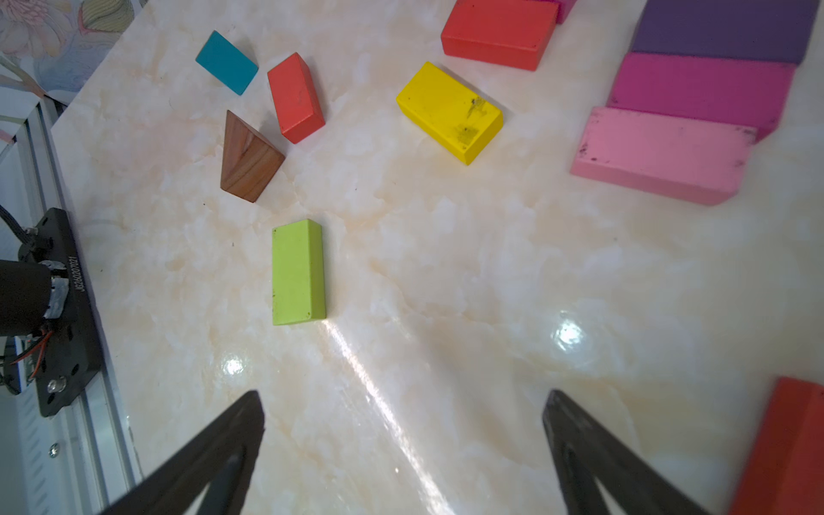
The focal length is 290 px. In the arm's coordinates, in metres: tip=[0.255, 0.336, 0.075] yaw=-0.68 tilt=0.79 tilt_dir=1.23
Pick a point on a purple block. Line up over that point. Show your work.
Purple block: at (728, 29)
Spot straight below the gripper: (442, 381)
Offset right in the image ≈ 0.139 m
Offset up in the image ≈ 0.146 m
Image right, in the arm's axes = (cos(yaw), sin(yaw)) = (cos(-0.68), sin(-0.68)) = (0.778, -0.629)
Image up, in the arm's axes = (-sin(yaw), cos(yaw)) = (0.629, 0.778)
Move = offset right × image right + offset up × image up = 0.139 × (0.778, -0.629) + 0.146 × (0.629, 0.778) = (0.200, 0.026) m
Goal = tip + move = (0.255, 0.336) + (0.200, 0.026) = (0.455, 0.362) m
Length of the move = √(0.200² + 0.026²) = 0.202 m
Lined up to begin with (within 0.02 m)? 0.202 ≥ 0.02, so no
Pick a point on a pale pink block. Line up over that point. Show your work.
Pale pink block: at (679, 158)
Spot straight below the gripper: (442, 381)
Offset right in the image ≈ 0.112 m
Offset up in the image ≈ 0.092 m
Image right, in the arm's axes = (cos(yaw), sin(yaw)) = (cos(-0.68), sin(-0.68)) = (0.778, -0.629)
Image up, in the arm's axes = (-sin(yaw), cos(yaw)) = (0.629, 0.778)
Move = offset right × image right + offset up × image up = 0.112 × (0.778, -0.629) + 0.092 × (0.629, 0.778) = (0.145, 0.001) m
Goal = tip + move = (0.255, 0.336) + (0.145, 0.001) = (0.400, 0.337) m
Length of the move = √(0.145² + 0.001²) = 0.145 m
Lined up to begin with (within 0.02 m)? 0.145 ≥ 0.02, so no
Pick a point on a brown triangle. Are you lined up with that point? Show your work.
Brown triangle: at (253, 159)
Spot straight below the gripper: (442, 381)
Offset right in the image ≈ -0.125 m
Offset up in the image ≈ 0.133 m
Image right, in the arm's axes = (cos(yaw), sin(yaw)) = (cos(-0.68), sin(-0.68)) = (0.778, -0.629)
Image up, in the arm's axes = (-sin(yaw), cos(yaw)) = (0.629, 0.778)
Move = offset right × image right + offset up × image up = -0.125 × (0.778, -0.629) + 0.133 × (0.629, 0.778) = (-0.014, 0.182) m
Goal = tip + move = (0.255, 0.336) + (-0.014, 0.182) = (0.241, 0.518) m
Length of the move = √((-0.014)² + 0.182²) = 0.183 m
Lined up (within 0.02 m)? 0.183 ≥ 0.02, so no
